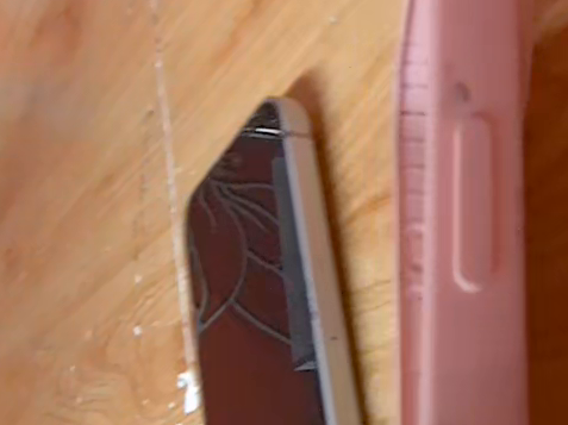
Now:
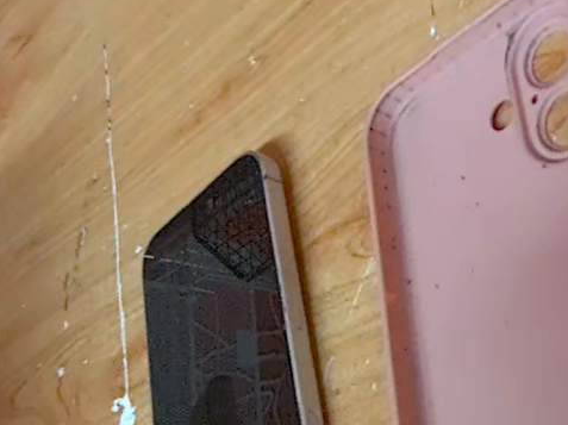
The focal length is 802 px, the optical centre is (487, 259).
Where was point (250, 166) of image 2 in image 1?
[271, 117]
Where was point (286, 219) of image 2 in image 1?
[317, 188]
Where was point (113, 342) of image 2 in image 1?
[175, 306]
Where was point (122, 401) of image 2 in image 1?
[185, 377]
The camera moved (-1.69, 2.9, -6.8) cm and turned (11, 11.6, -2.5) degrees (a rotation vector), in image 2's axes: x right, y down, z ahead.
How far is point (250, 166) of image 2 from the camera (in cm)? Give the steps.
In image 1: (271, 117)
Lens distortion: small, but non-square pixels can throw off triangulation
Depth ~ 25.7 cm
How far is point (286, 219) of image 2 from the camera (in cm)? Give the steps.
In image 1: (317, 188)
Lens distortion: small
With the camera's turn undone = (317, 188) rotated by (-11, -11.6, 2.5) degrees = (137, 332)
Parallax in x = 137 - 286 = -149 px
Pixels from centre = 137 - 487 = -350 px
Depth = (focal length * move right - pixels from centre * move ahead) / parallax = (802 * (-1.69) - (-350) * (-6.8)) / (-149) = (-1355.38 - 2380) / (-149) = -3735.38 / (-149) = 25.1 cm
